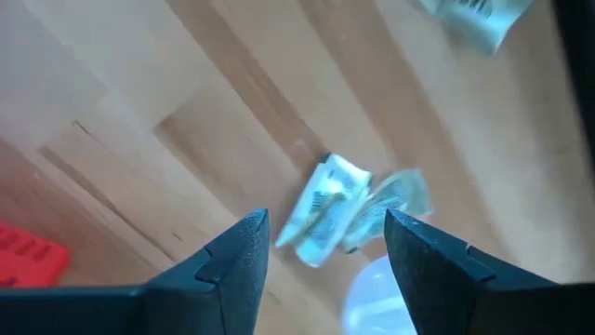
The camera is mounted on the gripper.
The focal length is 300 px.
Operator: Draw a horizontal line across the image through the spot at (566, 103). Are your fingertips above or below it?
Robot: The fingertips appear below the spot at (566, 103) in the image.
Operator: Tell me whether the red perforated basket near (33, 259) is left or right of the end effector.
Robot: Confirmed: left.
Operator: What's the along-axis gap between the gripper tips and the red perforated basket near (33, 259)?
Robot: 2.0 centimeters more.
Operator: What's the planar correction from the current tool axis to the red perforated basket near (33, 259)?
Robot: It's 13.7 centimeters left and 3.3 centimeters down.
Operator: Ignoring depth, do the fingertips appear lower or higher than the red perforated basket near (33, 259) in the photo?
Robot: The fingertips are higher in the photo.
